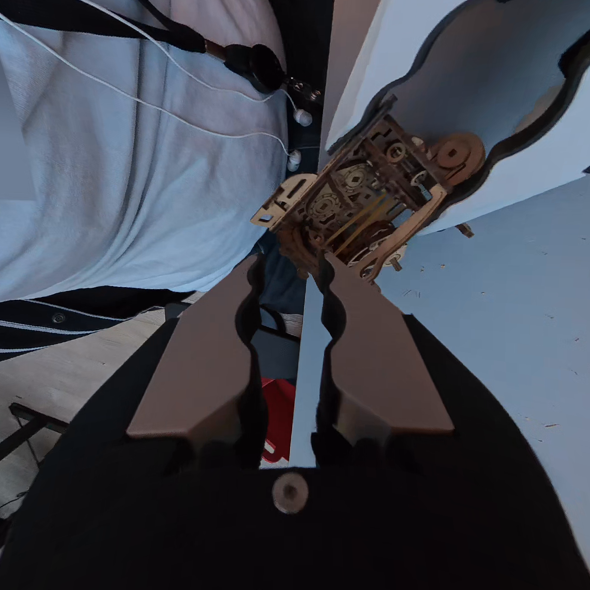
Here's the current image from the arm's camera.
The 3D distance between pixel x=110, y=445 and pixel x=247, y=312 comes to 2.0 in.
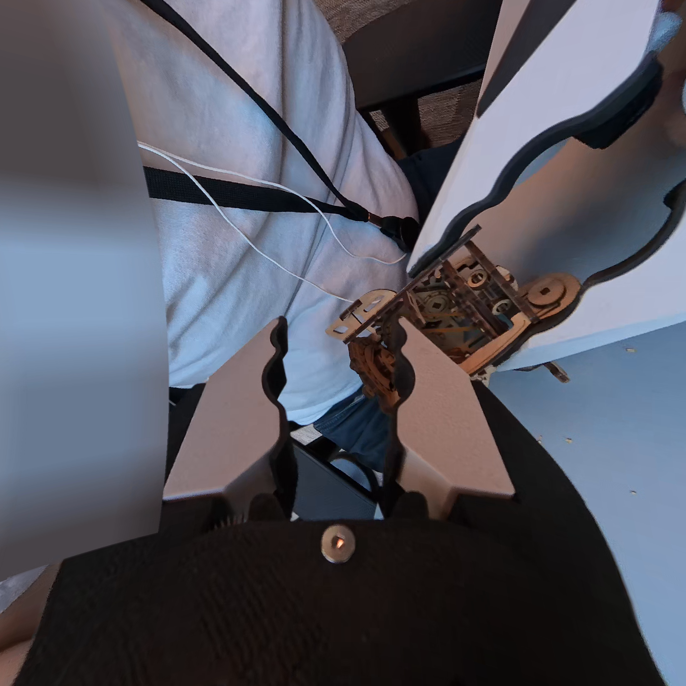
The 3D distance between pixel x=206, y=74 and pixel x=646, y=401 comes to 11.6 in.
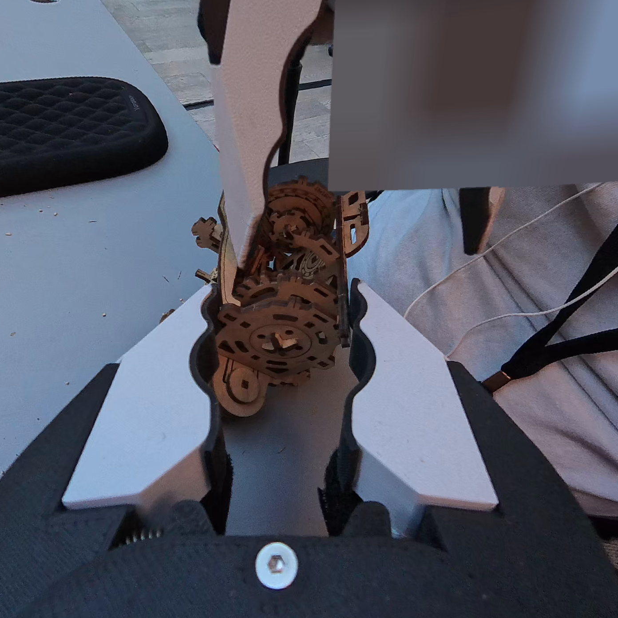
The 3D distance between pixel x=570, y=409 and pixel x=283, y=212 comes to 7.9 in.
